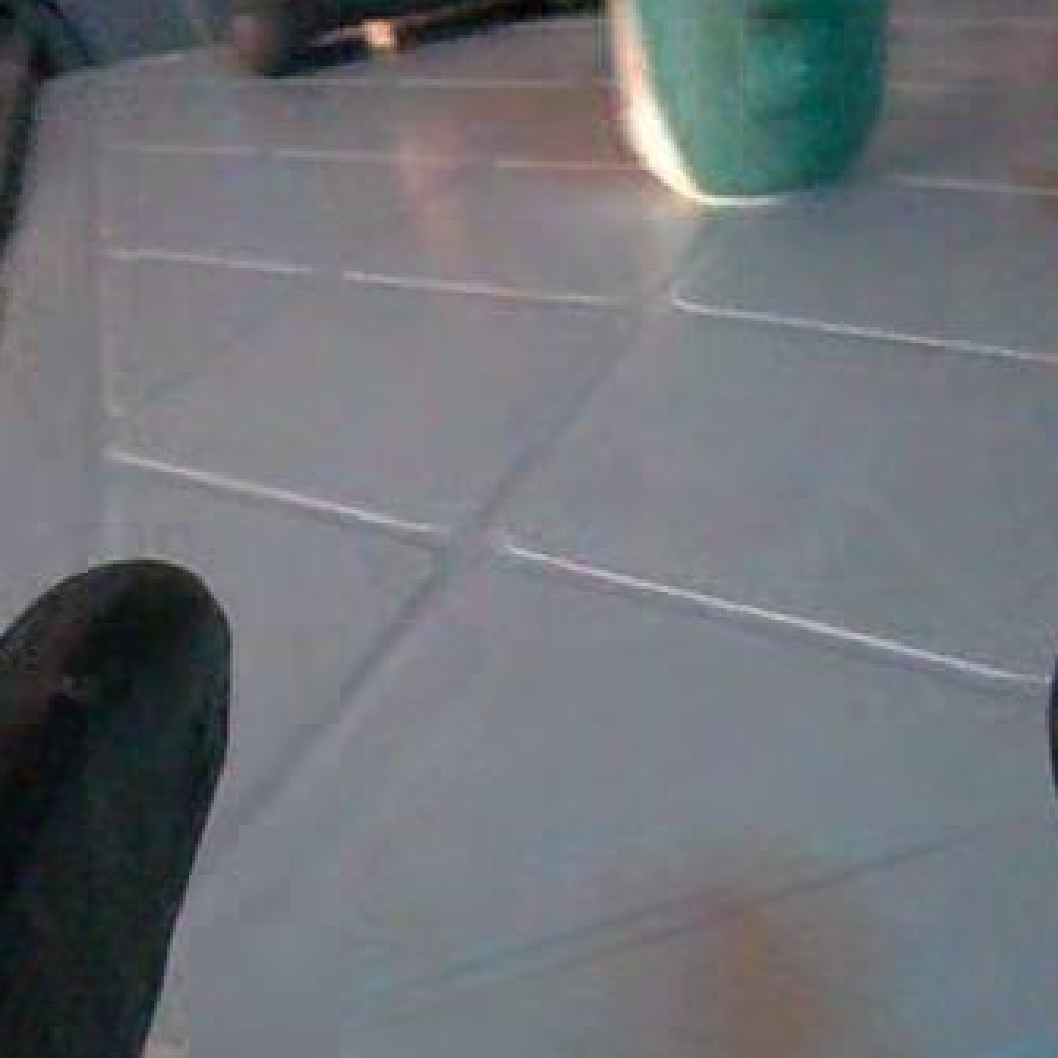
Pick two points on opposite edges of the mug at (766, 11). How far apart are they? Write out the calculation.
True span ≈ 7.9 cm
Opposite edges: (606, 11), (886, 11)
Span in the image = 886 - 606 = 280 px
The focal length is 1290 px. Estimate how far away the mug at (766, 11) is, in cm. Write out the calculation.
Depth = focal length * true span / span in the image = 1290 * 7.9 / 280 = 36.4 cm
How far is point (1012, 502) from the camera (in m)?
0.23
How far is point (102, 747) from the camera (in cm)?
7.7
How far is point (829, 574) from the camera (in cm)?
21.7
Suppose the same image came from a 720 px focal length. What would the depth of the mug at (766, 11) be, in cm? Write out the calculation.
Depth = focal length * true span / span in the image = 720 * 7.9 / 280 = 20.3 cm
